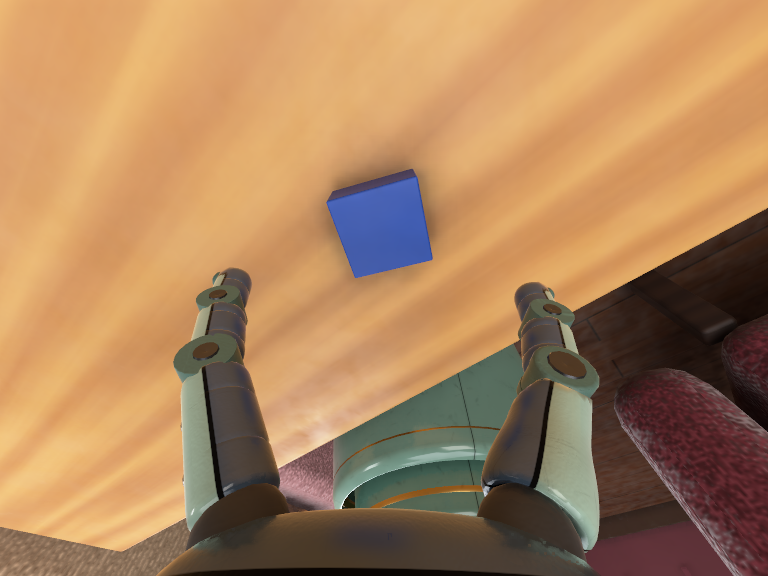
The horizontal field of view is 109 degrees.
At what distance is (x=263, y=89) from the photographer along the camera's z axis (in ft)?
0.395

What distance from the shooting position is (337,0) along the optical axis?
105 mm

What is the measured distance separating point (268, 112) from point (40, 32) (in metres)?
0.089

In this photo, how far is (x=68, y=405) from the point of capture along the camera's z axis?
0.803ft

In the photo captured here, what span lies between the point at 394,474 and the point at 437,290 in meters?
0.239

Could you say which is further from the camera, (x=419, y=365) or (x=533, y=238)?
(x=419, y=365)

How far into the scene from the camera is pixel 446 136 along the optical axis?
13.1 cm

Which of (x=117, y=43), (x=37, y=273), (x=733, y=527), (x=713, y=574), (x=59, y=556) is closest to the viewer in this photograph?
(x=117, y=43)

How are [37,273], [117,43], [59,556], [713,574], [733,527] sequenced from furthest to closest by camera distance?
1. [713,574]
2. [59,556]
3. [733,527]
4. [37,273]
5. [117,43]

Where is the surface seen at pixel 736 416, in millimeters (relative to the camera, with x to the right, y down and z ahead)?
(600, 219, 465)

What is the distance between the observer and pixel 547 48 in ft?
0.373

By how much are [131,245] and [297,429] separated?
0.207 meters

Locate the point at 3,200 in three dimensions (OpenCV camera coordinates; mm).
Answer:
(-203, -47, 146)

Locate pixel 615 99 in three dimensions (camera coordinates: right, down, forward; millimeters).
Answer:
(105, -85, 123)

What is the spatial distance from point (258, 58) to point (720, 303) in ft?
4.063

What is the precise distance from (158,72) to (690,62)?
227 millimetres

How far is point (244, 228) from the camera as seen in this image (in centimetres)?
15.5

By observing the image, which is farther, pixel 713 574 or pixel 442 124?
pixel 713 574

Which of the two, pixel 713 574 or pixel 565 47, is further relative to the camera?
pixel 713 574

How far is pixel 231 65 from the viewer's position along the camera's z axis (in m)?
0.116

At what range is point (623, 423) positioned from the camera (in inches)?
22.87

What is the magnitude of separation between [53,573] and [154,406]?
0.553 m

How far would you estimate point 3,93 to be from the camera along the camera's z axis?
0.395 ft
